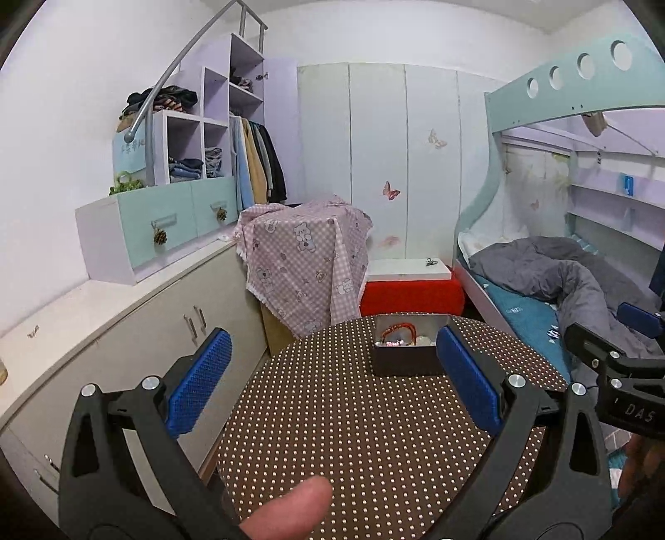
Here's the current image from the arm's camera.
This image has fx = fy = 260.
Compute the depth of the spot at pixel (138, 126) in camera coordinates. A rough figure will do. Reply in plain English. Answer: Maybe 0.60 m.
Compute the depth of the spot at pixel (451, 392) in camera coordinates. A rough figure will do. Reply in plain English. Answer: Maybe 0.33 m.
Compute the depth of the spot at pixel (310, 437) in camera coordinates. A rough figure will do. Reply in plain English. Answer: Maybe 0.28 m.
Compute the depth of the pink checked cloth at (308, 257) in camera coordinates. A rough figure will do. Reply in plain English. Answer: Maybe 1.15 m.
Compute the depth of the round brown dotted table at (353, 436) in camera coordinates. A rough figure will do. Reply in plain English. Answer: Maybe 0.28 m.
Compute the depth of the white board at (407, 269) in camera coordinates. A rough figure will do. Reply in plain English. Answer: Maybe 1.65 m.
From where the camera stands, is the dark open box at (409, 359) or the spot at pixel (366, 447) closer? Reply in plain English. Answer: The spot at pixel (366, 447) is closer to the camera.
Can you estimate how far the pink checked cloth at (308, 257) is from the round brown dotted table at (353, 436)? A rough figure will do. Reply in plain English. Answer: ~0.91 m
